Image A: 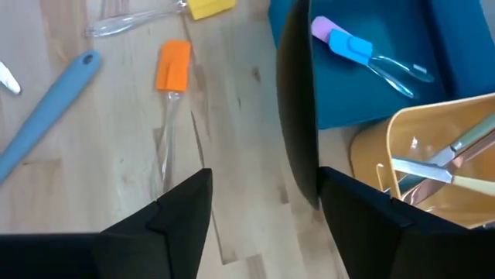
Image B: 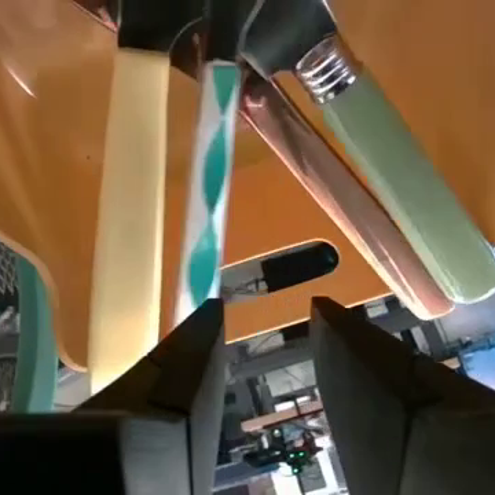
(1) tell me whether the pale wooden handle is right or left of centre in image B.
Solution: Left.
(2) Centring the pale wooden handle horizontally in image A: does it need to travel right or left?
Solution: Left.
